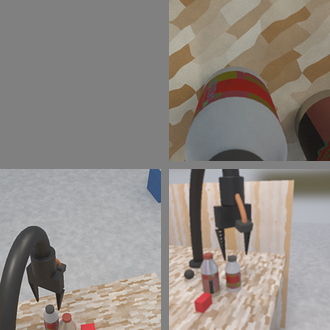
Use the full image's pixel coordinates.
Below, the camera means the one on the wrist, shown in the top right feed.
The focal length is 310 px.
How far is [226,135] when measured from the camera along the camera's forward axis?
13.5cm

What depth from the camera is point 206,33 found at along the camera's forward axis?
0.22 meters

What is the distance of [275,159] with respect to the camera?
0.463 ft

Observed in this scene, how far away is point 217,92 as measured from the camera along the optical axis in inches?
6.80

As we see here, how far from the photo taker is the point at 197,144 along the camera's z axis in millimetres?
141

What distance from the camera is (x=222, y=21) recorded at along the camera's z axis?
220 mm

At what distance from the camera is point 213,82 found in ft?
0.65

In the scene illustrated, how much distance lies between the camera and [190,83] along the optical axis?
0.758ft

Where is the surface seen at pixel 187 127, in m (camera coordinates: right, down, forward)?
(-0.049, 0.037, 0.240)
